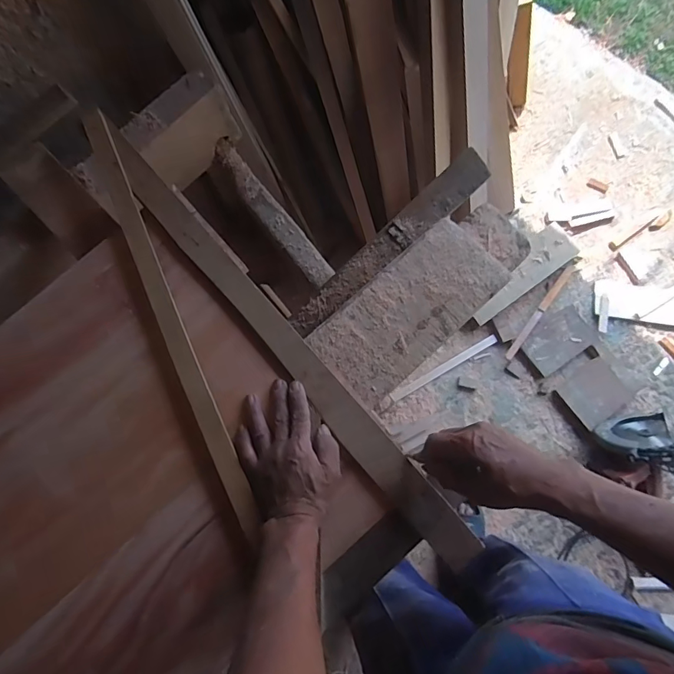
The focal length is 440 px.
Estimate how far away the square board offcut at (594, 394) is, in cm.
124.6
